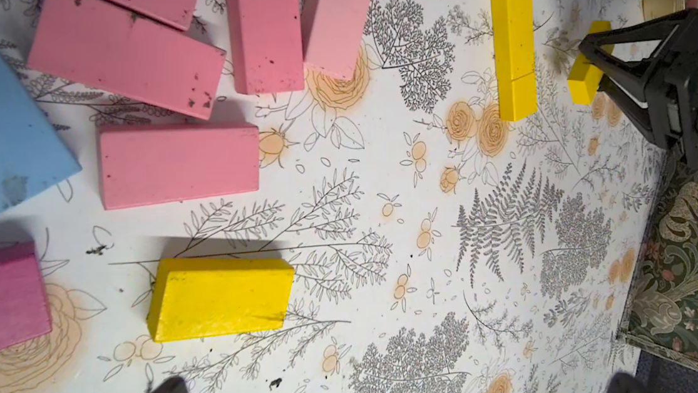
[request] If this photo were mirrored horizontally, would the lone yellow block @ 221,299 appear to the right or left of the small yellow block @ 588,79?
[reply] right
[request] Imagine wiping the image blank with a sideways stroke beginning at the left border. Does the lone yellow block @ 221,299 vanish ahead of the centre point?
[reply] yes
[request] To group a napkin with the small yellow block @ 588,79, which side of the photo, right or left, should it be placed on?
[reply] right
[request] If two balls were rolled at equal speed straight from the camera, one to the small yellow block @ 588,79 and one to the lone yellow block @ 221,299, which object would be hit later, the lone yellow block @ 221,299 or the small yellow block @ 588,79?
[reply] the small yellow block
